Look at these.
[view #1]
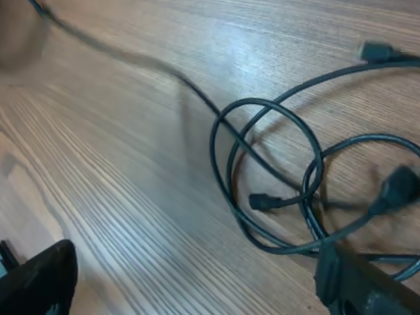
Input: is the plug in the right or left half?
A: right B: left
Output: A
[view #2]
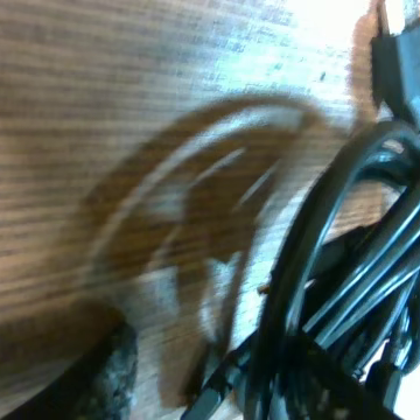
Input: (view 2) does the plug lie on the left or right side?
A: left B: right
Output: B
